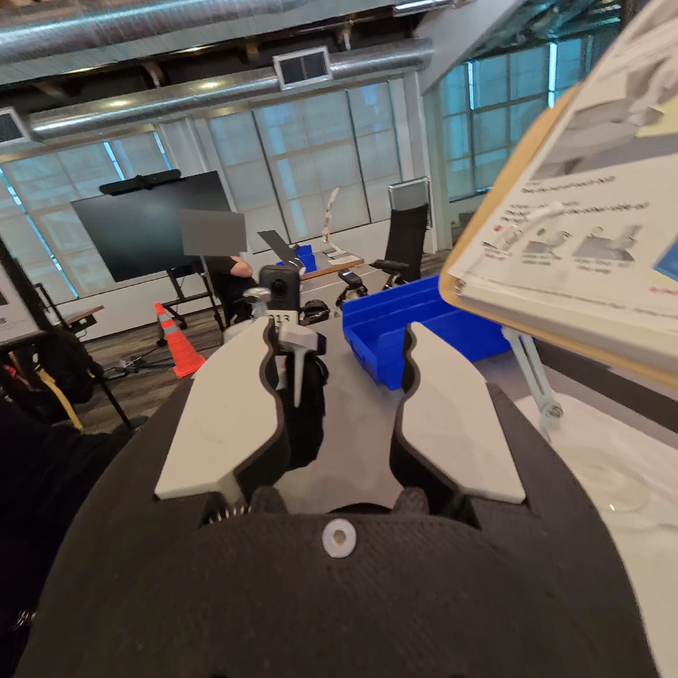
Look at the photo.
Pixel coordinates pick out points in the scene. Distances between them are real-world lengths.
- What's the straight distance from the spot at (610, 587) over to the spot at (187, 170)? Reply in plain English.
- approx 5497 mm
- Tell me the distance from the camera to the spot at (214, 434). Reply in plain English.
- 73 mm.
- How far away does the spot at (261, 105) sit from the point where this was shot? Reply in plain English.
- Somewhere near 4322 mm.
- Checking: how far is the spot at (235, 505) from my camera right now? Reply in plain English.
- 66 mm or so.
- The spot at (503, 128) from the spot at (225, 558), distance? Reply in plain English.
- Roughly 6719 mm in a straight line.
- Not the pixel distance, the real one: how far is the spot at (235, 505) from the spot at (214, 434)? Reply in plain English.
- It comes to 18 mm.
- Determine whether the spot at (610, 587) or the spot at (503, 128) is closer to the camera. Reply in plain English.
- The spot at (610, 587) is in front.
